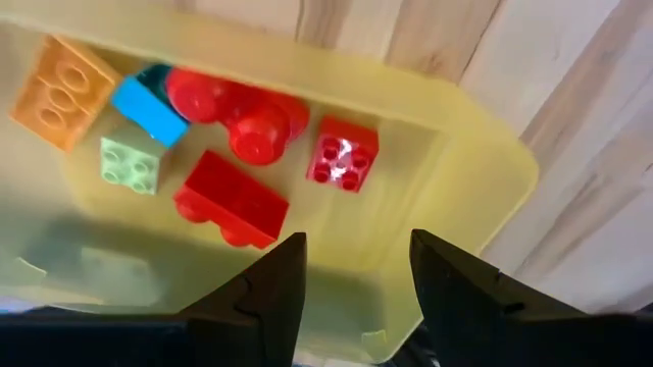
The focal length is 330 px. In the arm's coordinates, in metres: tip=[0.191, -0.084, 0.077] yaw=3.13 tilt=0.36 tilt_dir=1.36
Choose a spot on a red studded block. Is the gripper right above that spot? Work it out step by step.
Red studded block: pixel (345, 153)
Where the gripper would land: (360, 124)
Gap right in the image ≈ -0.007 m
Gap up in the image ≈ -0.010 m
Image right, in the arm's axes = (cos(yaw), sin(yaw)) = (cos(3.13), sin(3.13)) = (-1.000, 0.012)
Image up, in the arm's axes = (-sin(yaw), cos(yaw)) = (-0.012, -1.000)
Move = gap right · image right + gap up · image up = -0.007 · (-1.000, 0.012) + (-0.010) · (-0.012, -1.000) = (0.007, 0.010) m
New position = tip + move = (0.191, -0.084) + (0.007, 0.010) = (0.198, -0.074) m
Length of the move = √(0.007² + 0.010²) = 0.012 m
Lined up (within 0.02 m)? 0.012 < 0.02, so yes
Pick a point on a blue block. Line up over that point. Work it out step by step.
Blue block: pixel (139, 100)
Where the gripper would land: (360, 124)
Gap right in the image ≈ -0.100 m
Gap up in the image ≈ 0.022 m
Image right, in the arm's axes = (cos(yaw), sin(yaw)) = (cos(3.13), sin(3.13)) = (-1.000, 0.012)
Image up, in the arm's axes = (-sin(yaw), cos(yaw)) = (-0.012, -1.000)
Move = gap right · image right + gap up · image up = -0.100 · (-1.000, 0.012) + 0.022 · (-0.012, -1.000) = (0.100, -0.023) m
New position = tip + move = (0.191, -0.084) + (0.100, -0.023) = (0.291, -0.107) m
Length of the move = √(0.100² + (-0.023)²) = 0.103 m
Lined up already (within 0.02 m)? 0.103 ≥ 0.02, so no
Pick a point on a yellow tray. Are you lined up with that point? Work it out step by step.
Yellow tray: pixel (103, 250)
Where the gripper would land: (360, 124)
Gap right in the image ≈ -0.187 m
Gap up in the image ≈ -0.107 m
Image right, in the arm's axes = (cos(yaw), sin(yaw)) = (cos(3.13), sin(3.13)) = (-1.000, 0.012)
Image up, in the arm's axes = (-sin(yaw), cos(yaw)) = (-0.012, -1.000)
Move = gap right · image right + gap up · image up = -0.187 · (-1.000, 0.012) + (-0.107) · (-0.012, -1.000) = (0.188, 0.105) m
New position = tip + move = (0.191, -0.084) + (0.188, 0.105) = (0.379, 0.021) m
Length of the move = √(0.188² + 0.105²) = 0.215 m
Lined up (within 0.02 m)? 0.215 ≥ 0.02, so no
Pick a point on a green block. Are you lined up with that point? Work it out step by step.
Green block: pixel (133, 153)
Where the gripper would land: (360, 124)
Gap right in the image ≈ -0.124 m
Gap up in the image ≈ -0.015 m
Image right, in the arm's axes = (cos(yaw), sin(yaw)) = (cos(3.13), sin(3.13)) = (-1.000, 0.012)
Image up, in the arm's axes = (-sin(yaw), cos(yaw)) = (-0.012, -1.000)
Move = gap right · image right + gap up · image up = -0.124 · (-1.000, 0.012) + (-0.015) · (-0.012, -1.000) = (0.124, 0.014) m
New position = tip + move = (0.191, -0.084) + (0.124, 0.014) = (0.315, -0.070) m
Length of the move = √(0.124² + 0.014²) = 0.125 m
Lined up (within 0.02 m)? 0.125 ≥ 0.02, so no
